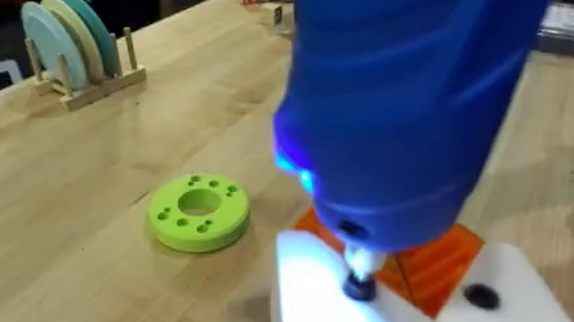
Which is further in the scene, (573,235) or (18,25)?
(18,25)

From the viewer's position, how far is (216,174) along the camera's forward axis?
478mm

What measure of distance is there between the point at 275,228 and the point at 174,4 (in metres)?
2.019

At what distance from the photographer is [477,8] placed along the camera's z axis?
95 millimetres

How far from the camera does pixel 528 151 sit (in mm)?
536

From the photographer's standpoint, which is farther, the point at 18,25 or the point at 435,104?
the point at 18,25

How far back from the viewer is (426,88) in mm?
103

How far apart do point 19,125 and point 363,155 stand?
546 millimetres

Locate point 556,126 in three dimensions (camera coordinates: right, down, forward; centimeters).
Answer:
(31.9, -4.0, 58.0)

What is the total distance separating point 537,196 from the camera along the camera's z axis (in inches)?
18.50

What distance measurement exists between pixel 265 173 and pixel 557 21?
595 mm

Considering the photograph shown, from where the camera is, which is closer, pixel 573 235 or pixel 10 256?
pixel 10 256

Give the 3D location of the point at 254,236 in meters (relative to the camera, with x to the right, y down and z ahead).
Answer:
(-0.028, 0.066, 0.406)

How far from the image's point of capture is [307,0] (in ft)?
0.352

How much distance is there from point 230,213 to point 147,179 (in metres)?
0.116

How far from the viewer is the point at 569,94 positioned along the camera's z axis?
65.1 cm

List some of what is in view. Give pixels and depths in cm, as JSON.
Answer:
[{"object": "driver", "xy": [414, 76], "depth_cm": 10.3}, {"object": "lime-green disc", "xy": [199, 213], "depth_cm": 42.4}, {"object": "disc rack", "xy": [80, 44], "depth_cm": 54.9}]

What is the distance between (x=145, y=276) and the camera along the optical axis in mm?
364
